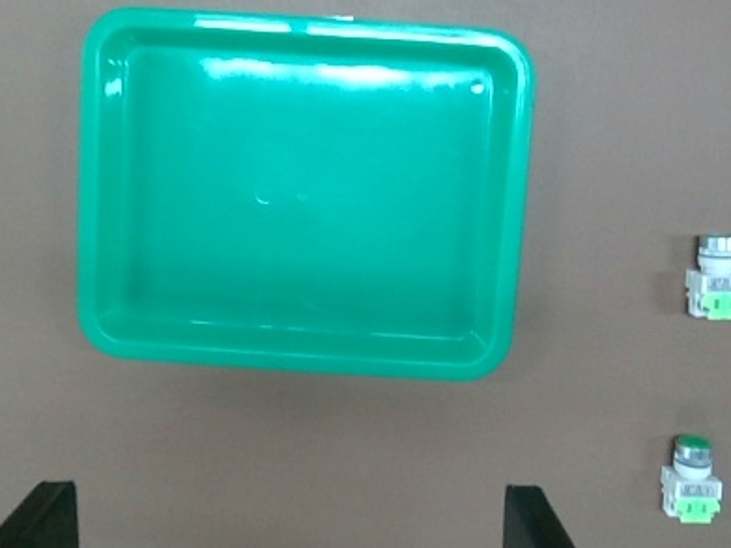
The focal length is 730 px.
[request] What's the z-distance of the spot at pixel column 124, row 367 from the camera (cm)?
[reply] 58.6
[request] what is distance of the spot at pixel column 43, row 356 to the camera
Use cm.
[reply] 58.3
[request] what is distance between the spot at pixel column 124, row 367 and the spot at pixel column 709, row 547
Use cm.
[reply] 50.9
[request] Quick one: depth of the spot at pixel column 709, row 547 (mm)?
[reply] 630
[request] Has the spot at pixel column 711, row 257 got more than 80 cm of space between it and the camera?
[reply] no
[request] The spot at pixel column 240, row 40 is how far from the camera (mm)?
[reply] 521
